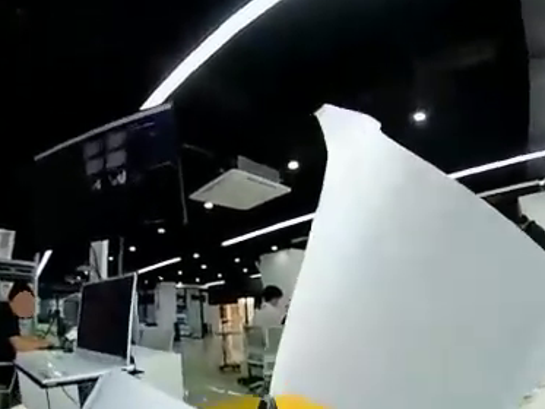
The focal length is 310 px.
From the camera, how far is pixel (428, 65)? Answer: 2.38 m
Between pixel (519, 208) and pixel (297, 46), what's the distance? Answer: 4.86 m
how far is it pixel (149, 70) to pixel (186, 92) Answer: 0.42 m
Work out how far pixel (399, 97) is from the camera's viewpoint. Answer: 2.83 m
Where along the depth axis is pixel (186, 92), counting from the camera? Answer: 2.62 m
Camera distance of pixel (119, 130)? Answer: 0.82 m
